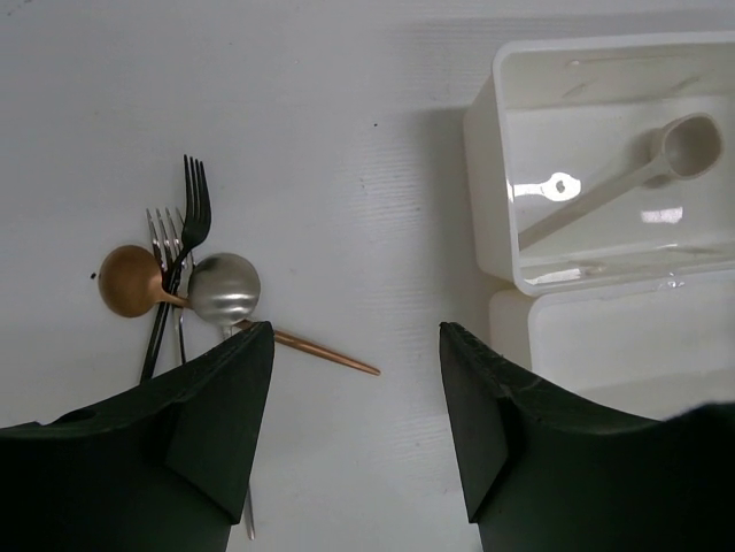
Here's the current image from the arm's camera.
The surface at (275, 511) is it farther from camera than the surface at (111, 400)?
Answer:
Yep
From the surface at (284, 201), how far is the surface at (381, 406), in cm? Reply in plain English.
Answer:
That's roughly 16.9 cm.
the depth at the surface at (519, 281), in cm? Reply in plain English.
Answer:
Roughly 25.2 cm.
